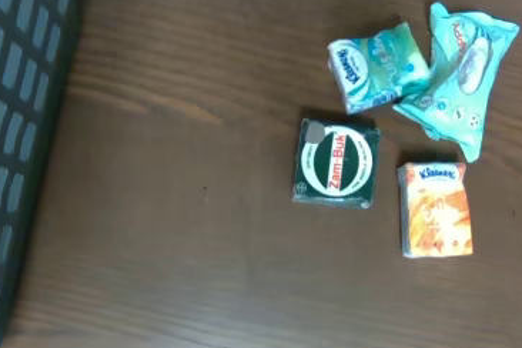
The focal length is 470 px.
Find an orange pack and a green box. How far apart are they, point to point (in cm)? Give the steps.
Orange pack: at (434, 200), depth ≈ 35.6 cm
Green box: at (337, 147), depth ≈ 36.2 cm
Difference across the image ≈ 8.5 cm
Depth difference = 36.2 - 35.6 = 0.6 cm
Distance = √(difference across the image² + depth difference²) = √(8.5² + 0.6²) = 8.5 cm
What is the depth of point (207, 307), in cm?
36.9
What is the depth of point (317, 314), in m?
0.376
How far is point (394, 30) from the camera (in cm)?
36.4
